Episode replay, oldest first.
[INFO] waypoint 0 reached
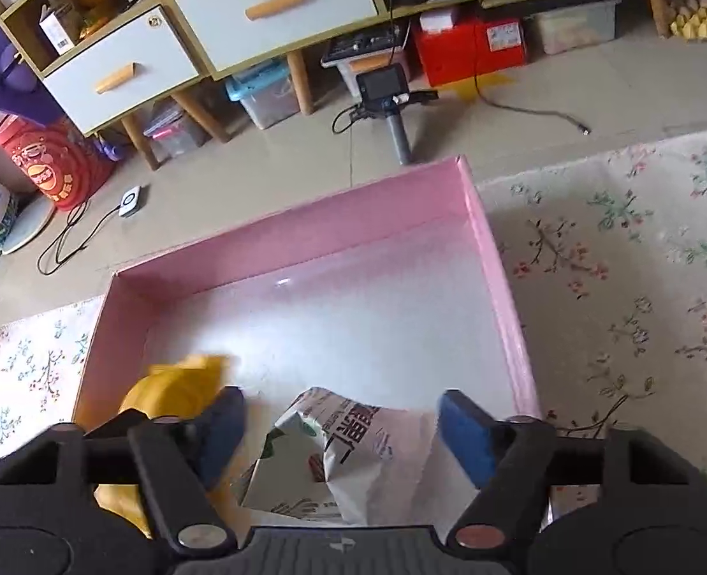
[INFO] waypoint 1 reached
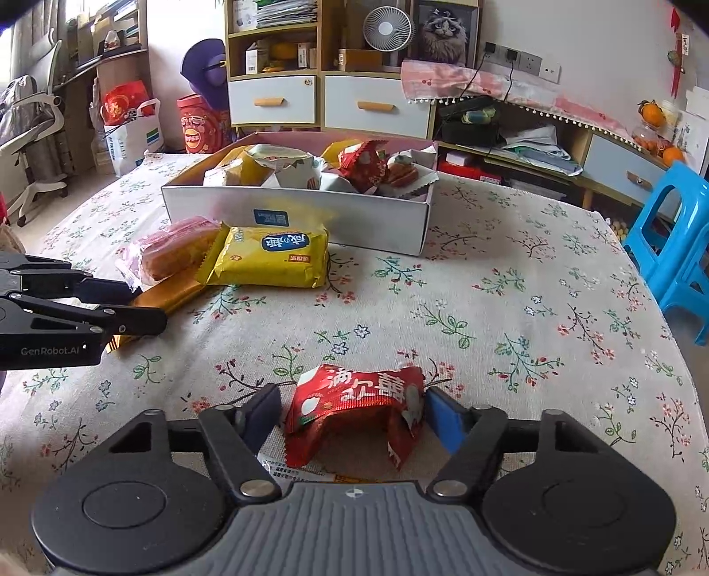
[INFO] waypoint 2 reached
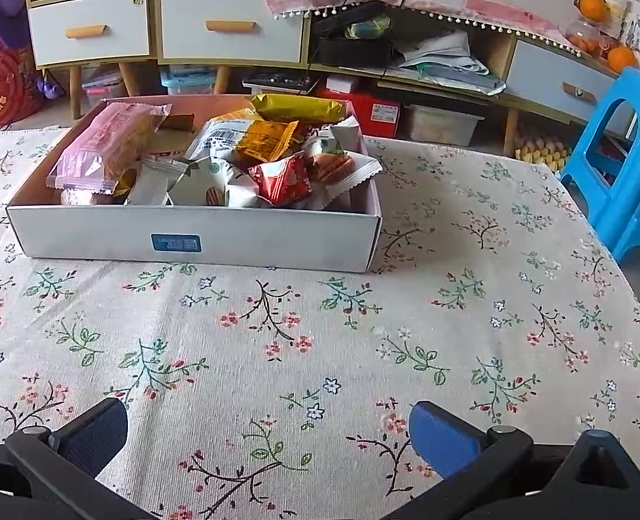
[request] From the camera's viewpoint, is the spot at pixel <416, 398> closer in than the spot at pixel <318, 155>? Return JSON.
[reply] {"result": true}
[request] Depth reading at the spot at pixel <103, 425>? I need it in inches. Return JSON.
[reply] {"result_in": 4.0}
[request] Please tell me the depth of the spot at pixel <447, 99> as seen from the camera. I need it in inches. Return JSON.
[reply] {"result_in": 43.8}
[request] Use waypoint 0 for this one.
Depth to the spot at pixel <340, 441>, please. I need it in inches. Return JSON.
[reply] {"result_in": 6.7}
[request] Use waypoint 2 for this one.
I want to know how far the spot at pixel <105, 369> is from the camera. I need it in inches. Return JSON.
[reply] {"result_in": 8.3}
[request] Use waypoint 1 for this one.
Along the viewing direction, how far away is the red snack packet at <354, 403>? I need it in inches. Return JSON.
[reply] {"result_in": 4.5}
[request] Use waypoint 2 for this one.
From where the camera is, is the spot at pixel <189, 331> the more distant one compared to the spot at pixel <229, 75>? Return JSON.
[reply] {"result": false}
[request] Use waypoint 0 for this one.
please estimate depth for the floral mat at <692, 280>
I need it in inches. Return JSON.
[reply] {"result_in": 8.2}
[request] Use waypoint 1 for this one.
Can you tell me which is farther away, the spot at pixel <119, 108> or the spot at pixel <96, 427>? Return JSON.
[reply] {"result": "spot at pixel <119, 108>"}
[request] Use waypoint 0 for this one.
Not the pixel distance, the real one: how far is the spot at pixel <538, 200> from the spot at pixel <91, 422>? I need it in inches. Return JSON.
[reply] {"result_in": 12.1}
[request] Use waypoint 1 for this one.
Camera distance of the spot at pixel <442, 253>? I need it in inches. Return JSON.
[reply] {"result_in": 10.4}
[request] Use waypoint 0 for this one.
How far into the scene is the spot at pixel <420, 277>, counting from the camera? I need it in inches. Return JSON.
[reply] {"result_in": 10.6}
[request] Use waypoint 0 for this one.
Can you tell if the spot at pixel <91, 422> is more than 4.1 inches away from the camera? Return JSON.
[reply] {"result": true}
